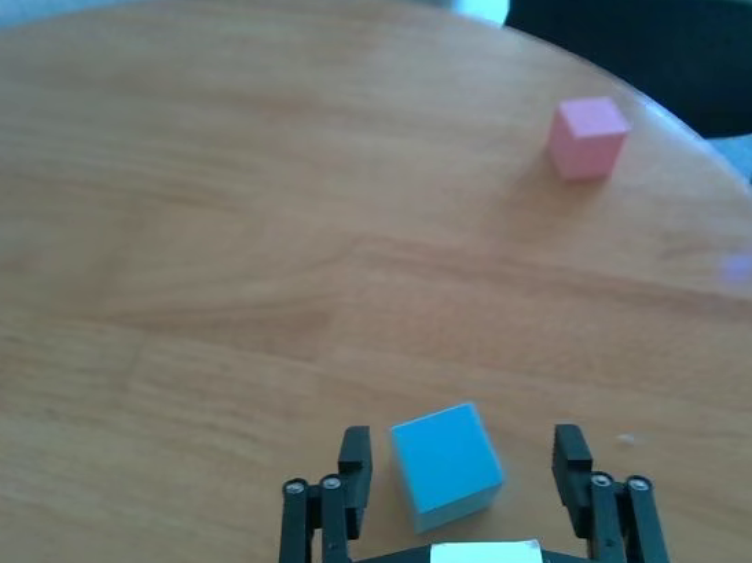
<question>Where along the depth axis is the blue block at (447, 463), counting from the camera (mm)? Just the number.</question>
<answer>175</answer>
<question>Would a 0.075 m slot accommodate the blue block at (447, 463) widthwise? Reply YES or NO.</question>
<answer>YES.</answer>
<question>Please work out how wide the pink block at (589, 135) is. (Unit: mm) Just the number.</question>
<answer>42</answer>
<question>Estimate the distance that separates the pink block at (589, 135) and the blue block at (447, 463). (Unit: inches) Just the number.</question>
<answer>7.3</answer>
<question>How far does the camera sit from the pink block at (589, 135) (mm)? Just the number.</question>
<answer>275</answer>
